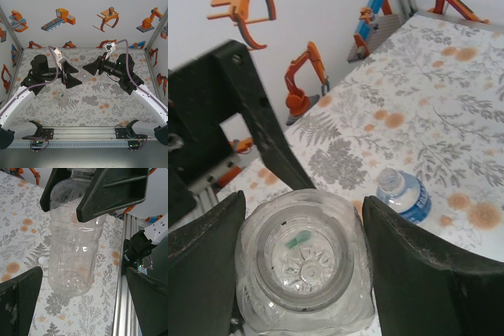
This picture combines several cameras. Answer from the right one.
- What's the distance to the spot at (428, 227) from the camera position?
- Around 49.7 cm.
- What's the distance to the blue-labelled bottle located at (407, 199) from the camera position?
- Around 39.9 cm.
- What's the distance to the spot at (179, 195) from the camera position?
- Around 21.3 cm.
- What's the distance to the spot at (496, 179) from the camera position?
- Around 49.2 cm.
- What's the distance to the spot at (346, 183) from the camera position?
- Around 61.7 cm.
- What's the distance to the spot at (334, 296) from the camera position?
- Around 11.9 cm.
